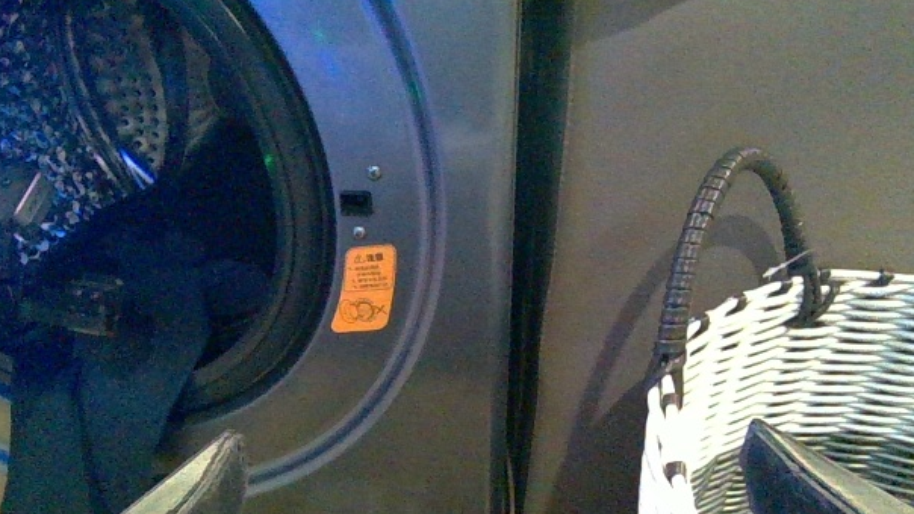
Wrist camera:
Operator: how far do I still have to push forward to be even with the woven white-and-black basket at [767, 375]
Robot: 8.4 inches
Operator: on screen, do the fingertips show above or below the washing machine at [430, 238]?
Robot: below
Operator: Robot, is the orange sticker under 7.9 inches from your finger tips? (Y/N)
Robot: N
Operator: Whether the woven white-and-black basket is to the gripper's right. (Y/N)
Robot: Y
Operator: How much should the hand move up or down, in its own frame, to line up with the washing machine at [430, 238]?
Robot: 2.8 inches down
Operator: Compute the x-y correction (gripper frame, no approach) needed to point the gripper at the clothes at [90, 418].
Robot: 10.3 inches left / 8.8 inches down
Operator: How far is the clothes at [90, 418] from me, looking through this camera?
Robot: 17.4 inches
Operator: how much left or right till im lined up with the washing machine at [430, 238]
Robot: 0.3 inches left
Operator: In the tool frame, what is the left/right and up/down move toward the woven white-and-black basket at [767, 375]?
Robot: 7.6 inches right / 5.8 inches down
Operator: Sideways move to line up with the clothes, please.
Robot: 10.3 inches left
